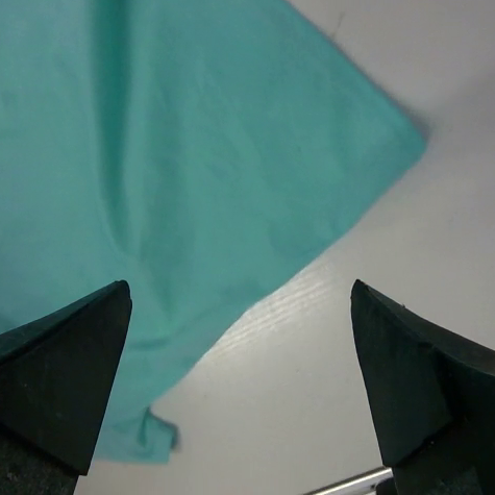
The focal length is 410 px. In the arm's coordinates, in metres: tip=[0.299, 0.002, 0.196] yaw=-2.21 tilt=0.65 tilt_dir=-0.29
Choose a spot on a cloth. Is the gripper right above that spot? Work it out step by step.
Cloth: at (176, 145)
Going straight down, the gripper lands at: (307, 205)
Error right in the picture ≈ -0.107 m
Error up in the picture ≈ 0.045 m
Picture right, in the arm's axes = (cos(yaw), sin(yaw)) = (cos(-2.21), sin(-2.21)) = (-0.597, -0.803)
Picture up, in the arm's axes = (-sin(yaw), cos(yaw)) = (0.803, -0.597)
Move = error right × picture right + error up × picture up = -0.107 × (-0.597, -0.803) + 0.045 × (0.803, -0.597) = (0.100, 0.059) m
Target = tip + move = (0.299, 0.002) + (0.100, 0.059) = (0.399, 0.061) m
Distance to move = √(0.100² + 0.059²) = 0.116 m
Lined up (within 0.02 m)? 0.116 ≥ 0.02, so no
